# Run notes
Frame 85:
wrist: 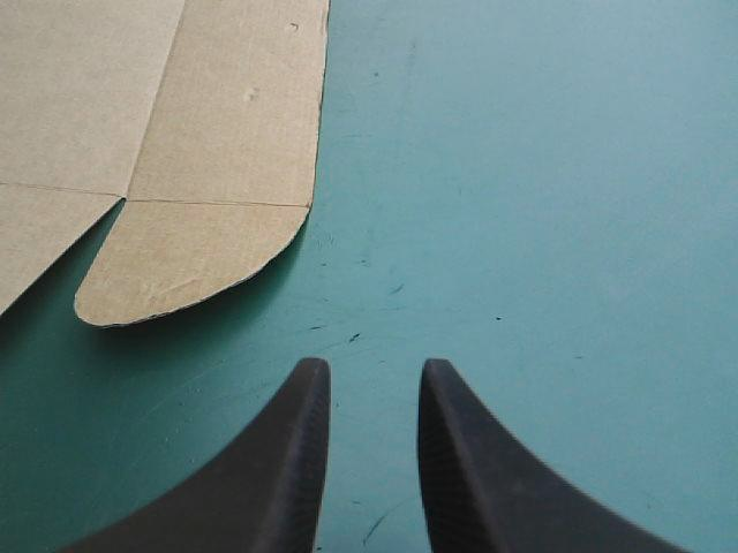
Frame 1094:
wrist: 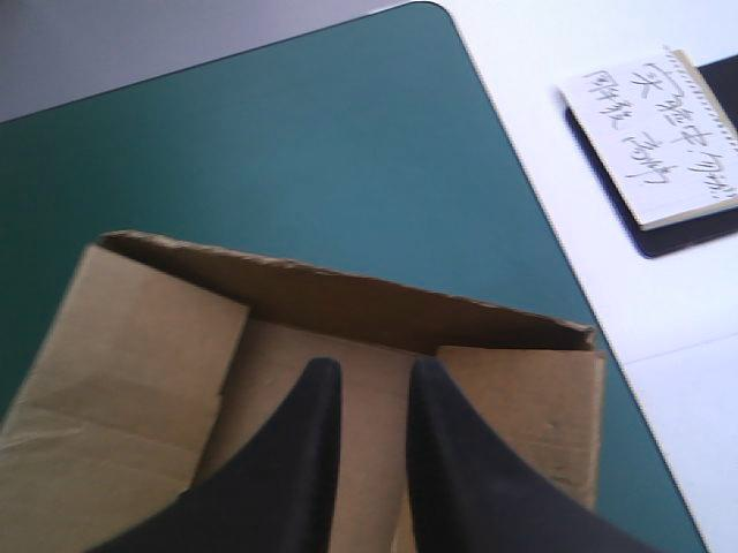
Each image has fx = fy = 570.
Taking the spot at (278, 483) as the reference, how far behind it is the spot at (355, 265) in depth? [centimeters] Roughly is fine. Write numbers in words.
thirty-six centimetres
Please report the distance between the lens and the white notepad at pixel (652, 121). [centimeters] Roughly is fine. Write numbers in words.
forty-five centimetres
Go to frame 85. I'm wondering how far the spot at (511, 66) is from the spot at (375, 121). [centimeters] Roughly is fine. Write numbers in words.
ten centimetres
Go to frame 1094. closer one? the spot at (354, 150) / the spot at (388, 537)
the spot at (388, 537)
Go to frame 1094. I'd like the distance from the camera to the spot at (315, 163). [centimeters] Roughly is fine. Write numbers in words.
forty-eight centimetres
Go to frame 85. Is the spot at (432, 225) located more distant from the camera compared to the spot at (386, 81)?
no
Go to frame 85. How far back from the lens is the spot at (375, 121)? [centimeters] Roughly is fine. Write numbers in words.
thirty-three centimetres
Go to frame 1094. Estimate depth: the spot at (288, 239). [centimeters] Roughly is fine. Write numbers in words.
forty-five centimetres
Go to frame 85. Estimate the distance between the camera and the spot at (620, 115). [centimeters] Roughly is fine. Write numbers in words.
thirty-four centimetres
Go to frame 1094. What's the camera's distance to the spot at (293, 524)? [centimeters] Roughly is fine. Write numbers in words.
six centimetres
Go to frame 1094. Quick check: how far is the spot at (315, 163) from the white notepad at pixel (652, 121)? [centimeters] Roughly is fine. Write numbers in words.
twenty-seven centimetres
